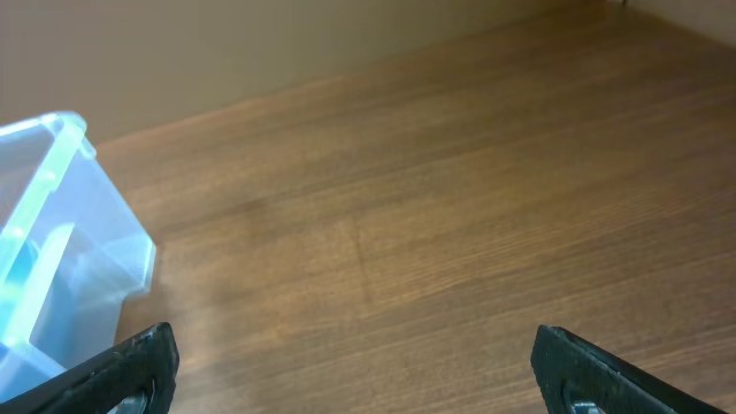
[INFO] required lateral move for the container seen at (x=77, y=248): left
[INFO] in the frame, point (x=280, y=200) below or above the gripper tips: above
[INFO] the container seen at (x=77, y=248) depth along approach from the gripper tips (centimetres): 14.4
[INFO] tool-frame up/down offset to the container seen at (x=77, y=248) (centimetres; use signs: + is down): 6.0
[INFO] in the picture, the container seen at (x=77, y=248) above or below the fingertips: above
